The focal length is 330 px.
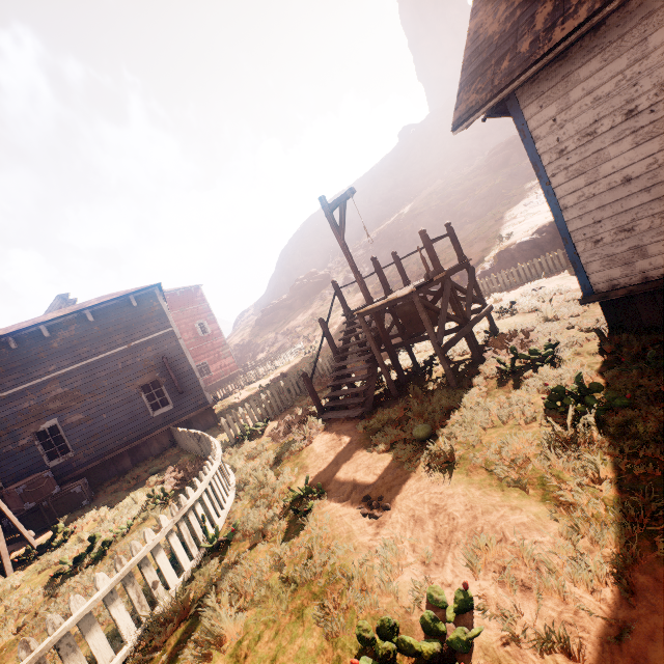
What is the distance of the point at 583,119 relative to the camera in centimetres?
539

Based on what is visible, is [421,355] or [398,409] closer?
[398,409]

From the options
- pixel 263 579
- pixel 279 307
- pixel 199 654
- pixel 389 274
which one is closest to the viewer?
pixel 199 654

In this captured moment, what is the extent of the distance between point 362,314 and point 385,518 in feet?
15.8

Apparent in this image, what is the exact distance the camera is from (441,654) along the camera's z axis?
8.01 ft

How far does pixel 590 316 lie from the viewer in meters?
8.00

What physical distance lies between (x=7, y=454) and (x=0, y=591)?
25.1ft

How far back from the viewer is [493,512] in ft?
11.9

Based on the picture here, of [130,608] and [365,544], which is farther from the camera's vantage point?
[130,608]

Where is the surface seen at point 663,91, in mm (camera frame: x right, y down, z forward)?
(4668, -3383, 4676)

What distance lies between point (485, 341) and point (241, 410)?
8.17m

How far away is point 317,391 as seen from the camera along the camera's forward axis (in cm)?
1326

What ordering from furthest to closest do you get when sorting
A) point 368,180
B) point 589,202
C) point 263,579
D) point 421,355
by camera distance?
point 368,180 > point 421,355 > point 589,202 > point 263,579

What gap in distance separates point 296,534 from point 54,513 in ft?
38.7

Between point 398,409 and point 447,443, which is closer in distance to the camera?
point 447,443

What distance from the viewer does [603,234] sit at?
5.77 m

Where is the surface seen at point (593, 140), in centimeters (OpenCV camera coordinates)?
(427, -312, 541)

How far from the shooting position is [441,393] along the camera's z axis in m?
7.16

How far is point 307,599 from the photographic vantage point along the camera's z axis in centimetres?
361

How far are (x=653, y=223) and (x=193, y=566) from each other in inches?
348

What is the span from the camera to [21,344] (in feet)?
44.0

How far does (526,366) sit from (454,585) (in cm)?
504

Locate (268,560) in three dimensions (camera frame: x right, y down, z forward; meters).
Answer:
(-0.83, 2.96, 4.30)
